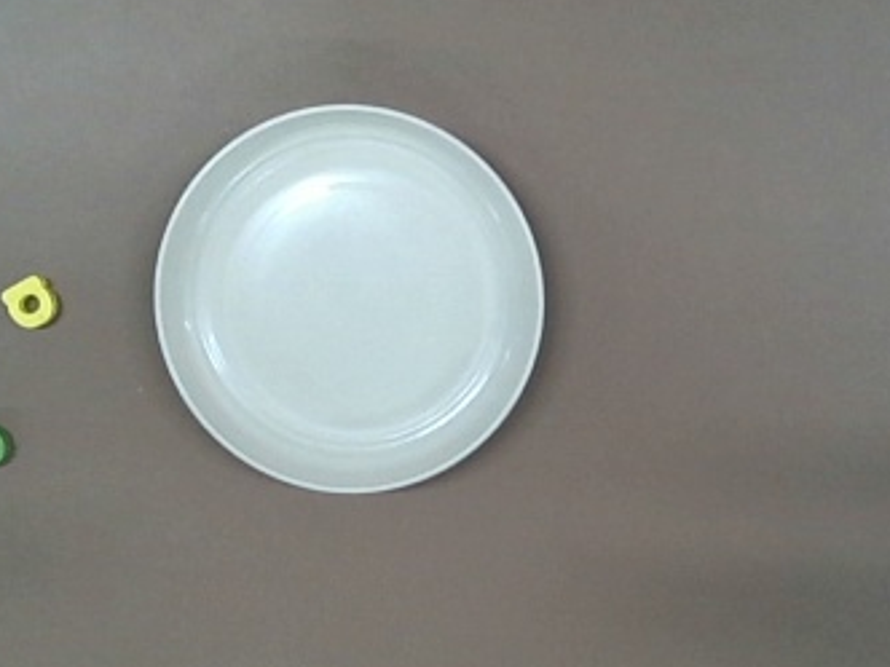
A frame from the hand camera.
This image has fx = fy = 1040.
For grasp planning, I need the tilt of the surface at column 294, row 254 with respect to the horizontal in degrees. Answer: 2
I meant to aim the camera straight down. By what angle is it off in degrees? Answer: 7
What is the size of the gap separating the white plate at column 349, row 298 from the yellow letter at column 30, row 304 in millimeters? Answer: 62
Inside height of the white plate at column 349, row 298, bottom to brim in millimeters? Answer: 18
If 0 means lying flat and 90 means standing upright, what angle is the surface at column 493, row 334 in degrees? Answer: 26
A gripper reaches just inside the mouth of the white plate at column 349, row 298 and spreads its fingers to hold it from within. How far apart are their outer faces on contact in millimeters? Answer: 186
